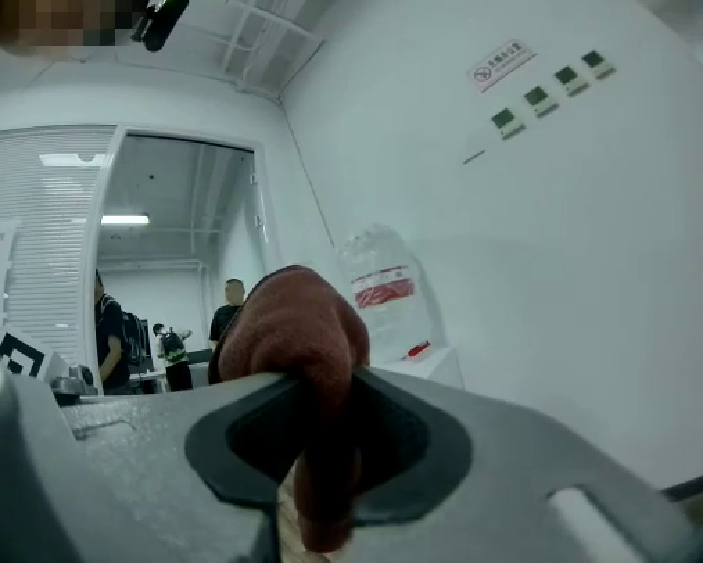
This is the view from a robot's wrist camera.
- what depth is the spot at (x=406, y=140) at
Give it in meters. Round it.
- Approximately 0.74m.
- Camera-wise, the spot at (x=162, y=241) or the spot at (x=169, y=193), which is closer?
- The nearer one is the spot at (x=169, y=193).
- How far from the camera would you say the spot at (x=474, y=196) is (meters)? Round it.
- Around 0.61m.
